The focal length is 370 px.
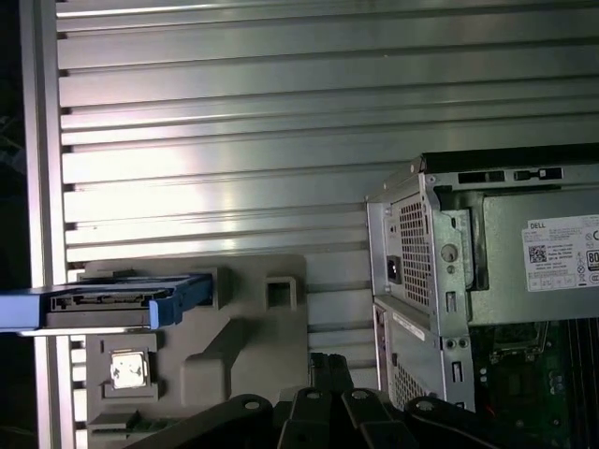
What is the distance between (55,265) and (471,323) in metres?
0.381

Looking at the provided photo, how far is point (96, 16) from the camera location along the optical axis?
382 mm

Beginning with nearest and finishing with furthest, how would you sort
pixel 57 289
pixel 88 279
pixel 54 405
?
pixel 57 289 → pixel 88 279 → pixel 54 405

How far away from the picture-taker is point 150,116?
379 millimetres

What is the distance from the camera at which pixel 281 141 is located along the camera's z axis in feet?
1.247

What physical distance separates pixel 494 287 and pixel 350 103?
24.2 centimetres

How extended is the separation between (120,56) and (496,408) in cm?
51.7

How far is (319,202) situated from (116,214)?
207 mm

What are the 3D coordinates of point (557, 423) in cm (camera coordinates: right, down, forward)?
(25.0, 18.8, 35.5)

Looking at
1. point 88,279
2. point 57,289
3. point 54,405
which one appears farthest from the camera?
point 54,405

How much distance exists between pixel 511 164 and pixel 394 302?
15.2cm

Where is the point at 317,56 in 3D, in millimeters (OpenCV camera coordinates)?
(19, -180, 384)

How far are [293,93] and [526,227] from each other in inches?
10.16

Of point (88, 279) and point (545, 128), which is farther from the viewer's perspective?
point (545, 128)

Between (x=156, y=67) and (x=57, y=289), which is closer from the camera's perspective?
(x=57, y=289)

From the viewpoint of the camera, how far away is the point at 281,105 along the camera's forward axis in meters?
0.382

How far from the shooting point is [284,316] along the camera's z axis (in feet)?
1.206

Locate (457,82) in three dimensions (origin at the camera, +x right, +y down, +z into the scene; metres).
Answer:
(0.166, -0.154, 0.386)

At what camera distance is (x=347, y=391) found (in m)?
0.115

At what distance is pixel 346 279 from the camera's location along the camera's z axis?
0.375 m

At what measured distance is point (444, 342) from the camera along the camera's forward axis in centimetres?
20.1

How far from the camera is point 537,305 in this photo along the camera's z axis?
217mm
